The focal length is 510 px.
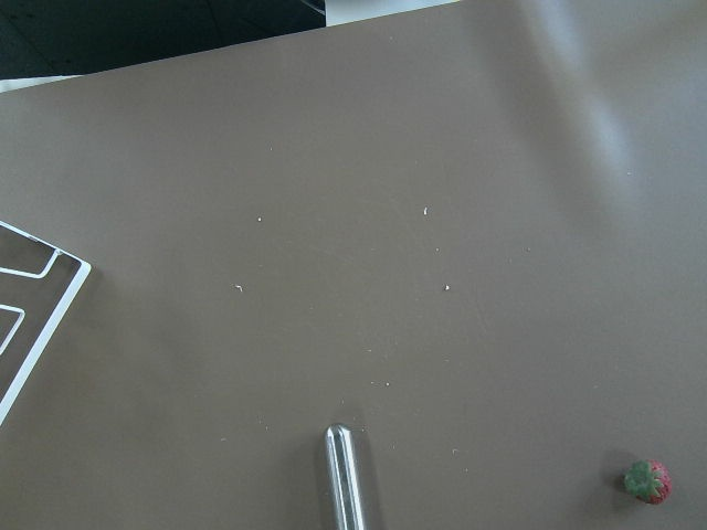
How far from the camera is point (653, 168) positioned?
47.2 centimetres

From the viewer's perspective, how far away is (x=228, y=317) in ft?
1.423

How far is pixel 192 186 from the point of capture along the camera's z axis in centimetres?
45.9

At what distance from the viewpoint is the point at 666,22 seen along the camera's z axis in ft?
1.662

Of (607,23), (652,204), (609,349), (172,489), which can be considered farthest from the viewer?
(607,23)

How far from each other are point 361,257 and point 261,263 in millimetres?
87

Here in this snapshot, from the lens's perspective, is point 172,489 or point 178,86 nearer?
point 172,489

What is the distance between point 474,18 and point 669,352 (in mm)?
357

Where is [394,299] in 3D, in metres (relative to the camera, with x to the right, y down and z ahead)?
(0.035, 0.027, 0.440)

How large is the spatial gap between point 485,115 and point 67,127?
384mm

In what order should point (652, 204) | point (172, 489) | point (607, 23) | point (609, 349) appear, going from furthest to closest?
point (607, 23), point (652, 204), point (609, 349), point (172, 489)

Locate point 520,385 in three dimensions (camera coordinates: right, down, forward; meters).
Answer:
(0.138, 0.098, 0.426)

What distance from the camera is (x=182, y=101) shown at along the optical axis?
477 mm

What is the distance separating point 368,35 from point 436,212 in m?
0.189

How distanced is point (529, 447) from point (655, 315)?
0.524ft

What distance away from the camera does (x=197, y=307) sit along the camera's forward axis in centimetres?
43.5

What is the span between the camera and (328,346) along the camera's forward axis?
0.430 meters

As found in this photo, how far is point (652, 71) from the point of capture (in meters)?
0.494

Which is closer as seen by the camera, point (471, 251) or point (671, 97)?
point (471, 251)

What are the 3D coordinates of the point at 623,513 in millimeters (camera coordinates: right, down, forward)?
(214, 195, 406)

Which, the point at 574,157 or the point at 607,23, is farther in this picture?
the point at 607,23

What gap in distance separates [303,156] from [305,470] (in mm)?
270

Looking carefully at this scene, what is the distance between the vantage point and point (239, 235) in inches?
17.70
